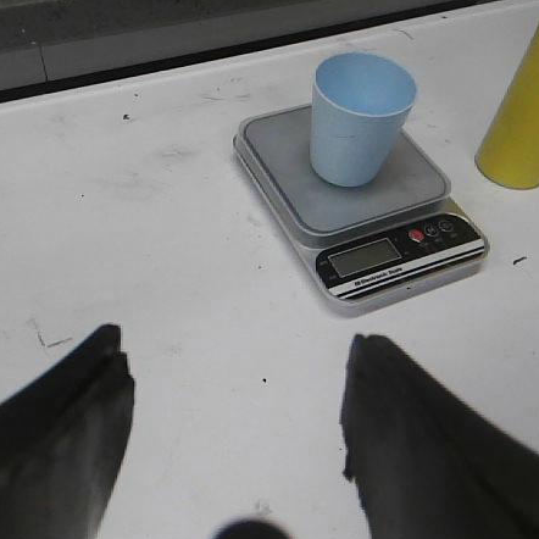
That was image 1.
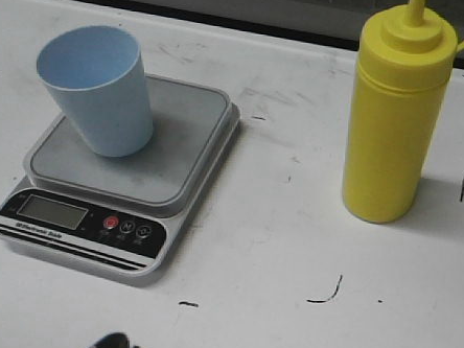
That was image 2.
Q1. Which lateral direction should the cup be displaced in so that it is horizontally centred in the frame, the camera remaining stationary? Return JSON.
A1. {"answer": "right"}

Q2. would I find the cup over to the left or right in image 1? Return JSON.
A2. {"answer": "right"}

